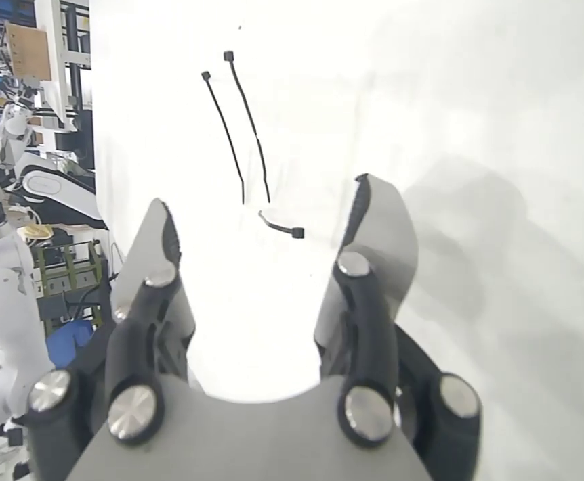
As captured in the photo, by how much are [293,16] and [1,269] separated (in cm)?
62.1

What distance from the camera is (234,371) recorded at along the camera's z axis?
29.4 centimetres

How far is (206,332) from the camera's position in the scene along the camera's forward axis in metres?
0.326

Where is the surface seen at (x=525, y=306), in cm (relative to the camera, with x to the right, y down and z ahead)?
(8.2, 2.2, 12.1)

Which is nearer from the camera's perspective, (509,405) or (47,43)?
(509,405)

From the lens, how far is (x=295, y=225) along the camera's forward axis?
20.0 cm

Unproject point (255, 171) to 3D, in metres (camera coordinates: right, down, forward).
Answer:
(-0.026, -0.053, 0.220)

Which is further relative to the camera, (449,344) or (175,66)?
(175,66)

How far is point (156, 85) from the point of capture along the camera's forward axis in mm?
324

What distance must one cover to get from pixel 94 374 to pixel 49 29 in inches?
74.14

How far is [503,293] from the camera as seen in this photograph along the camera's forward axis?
0.412ft

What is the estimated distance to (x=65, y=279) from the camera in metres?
3.830

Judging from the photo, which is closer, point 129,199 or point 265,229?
point 265,229

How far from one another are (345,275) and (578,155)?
8.6 centimetres

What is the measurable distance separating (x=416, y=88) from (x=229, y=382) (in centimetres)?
28.9

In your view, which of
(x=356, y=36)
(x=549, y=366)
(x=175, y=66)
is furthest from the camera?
(x=175, y=66)

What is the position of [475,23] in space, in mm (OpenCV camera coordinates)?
(67, -81, 110)

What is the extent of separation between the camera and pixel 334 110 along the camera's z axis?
0.161 metres

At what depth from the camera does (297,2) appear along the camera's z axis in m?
0.162

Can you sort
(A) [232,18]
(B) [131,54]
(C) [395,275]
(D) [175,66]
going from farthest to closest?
1. (B) [131,54]
2. (D) [175,66]
3. (A) [232,18]
4. (C) [395,275]

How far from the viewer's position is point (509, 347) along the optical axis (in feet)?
0.420

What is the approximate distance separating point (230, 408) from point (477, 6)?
15.0 centimetres

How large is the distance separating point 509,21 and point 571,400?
13.0cm
